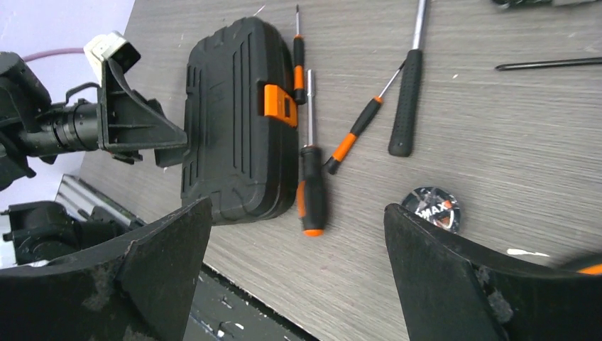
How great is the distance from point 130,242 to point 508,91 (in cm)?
29.8

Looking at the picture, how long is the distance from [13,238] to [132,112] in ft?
0.852

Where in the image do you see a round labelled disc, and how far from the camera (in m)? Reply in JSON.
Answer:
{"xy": [433, 208], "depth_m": 0.258}

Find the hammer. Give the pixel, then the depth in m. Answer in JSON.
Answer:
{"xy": [408, 92], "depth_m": 0.292}

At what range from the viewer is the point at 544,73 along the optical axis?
249 millimetres

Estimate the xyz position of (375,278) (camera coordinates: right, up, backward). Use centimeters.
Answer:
(7.0, -10.2, -29.4)

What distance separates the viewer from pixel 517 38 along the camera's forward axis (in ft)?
0.863

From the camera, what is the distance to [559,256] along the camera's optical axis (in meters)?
0.225

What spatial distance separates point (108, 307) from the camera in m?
0.071

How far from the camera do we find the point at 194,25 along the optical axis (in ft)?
1.765

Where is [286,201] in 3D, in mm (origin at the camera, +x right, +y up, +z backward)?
(-18, -33, -342)

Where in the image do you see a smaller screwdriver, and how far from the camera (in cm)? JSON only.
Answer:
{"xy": [353, 136], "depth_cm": 32.5}

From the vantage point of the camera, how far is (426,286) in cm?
9.9

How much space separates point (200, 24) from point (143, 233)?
0.526 meters

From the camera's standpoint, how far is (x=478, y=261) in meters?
0.076

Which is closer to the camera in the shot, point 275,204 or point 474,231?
point 474,231

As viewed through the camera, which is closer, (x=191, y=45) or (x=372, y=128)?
(x=372, y=128)

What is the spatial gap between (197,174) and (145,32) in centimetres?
44.7

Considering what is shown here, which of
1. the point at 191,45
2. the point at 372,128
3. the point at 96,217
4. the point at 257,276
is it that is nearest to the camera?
the point at 372,128

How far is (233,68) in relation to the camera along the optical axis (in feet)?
1.185
